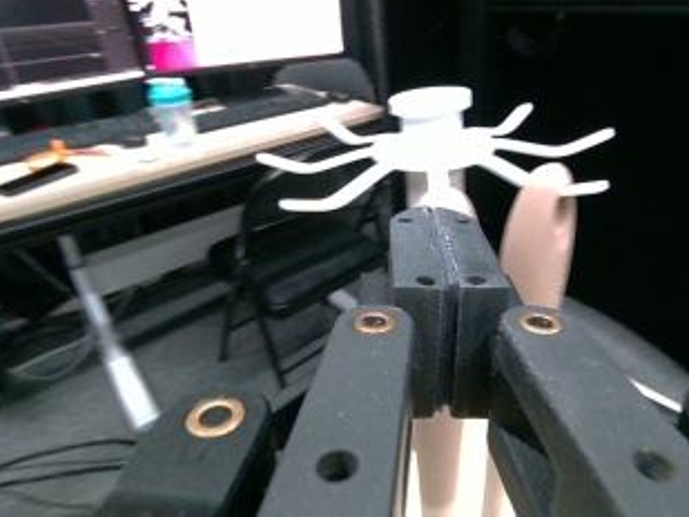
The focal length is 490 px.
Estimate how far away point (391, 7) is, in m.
1.275
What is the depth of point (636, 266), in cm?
133.4
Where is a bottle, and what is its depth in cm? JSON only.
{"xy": [168, 90], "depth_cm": 115.5}
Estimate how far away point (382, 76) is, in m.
1.313
